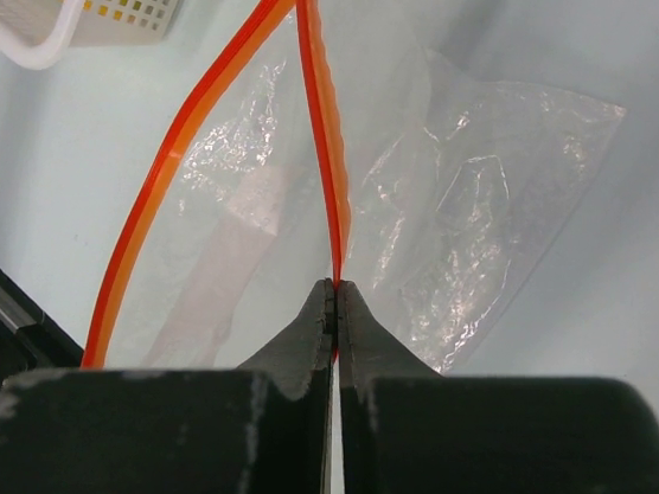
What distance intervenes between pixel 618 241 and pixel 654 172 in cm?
4.0

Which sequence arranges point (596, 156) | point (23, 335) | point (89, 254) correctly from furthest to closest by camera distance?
1. point (23, 335)
2. point (89, 254)
3. point (596, 156)

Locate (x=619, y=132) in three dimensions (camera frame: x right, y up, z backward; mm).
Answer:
(156, 62, -242)

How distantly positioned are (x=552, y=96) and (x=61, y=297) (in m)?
0.472

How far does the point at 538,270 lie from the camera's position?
26.8 cm

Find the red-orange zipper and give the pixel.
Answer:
(320,129)

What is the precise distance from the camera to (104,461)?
3.2 centimetres

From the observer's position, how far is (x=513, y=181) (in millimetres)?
268

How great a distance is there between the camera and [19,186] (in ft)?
1.587

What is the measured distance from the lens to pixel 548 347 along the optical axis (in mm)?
270

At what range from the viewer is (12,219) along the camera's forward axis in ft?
1.626

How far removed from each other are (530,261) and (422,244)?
0.064 metres

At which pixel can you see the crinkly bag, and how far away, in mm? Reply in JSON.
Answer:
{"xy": [490, 188], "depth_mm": 274}

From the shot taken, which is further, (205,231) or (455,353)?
(205,231)

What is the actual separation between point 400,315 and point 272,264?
107 mm

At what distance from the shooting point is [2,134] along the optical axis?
48.7 centimetres

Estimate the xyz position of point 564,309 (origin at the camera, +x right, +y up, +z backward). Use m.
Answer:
(0.136, -0.036, -0.263)

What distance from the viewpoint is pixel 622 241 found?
24.7 centimetres

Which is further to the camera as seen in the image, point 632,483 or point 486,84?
point 486,84
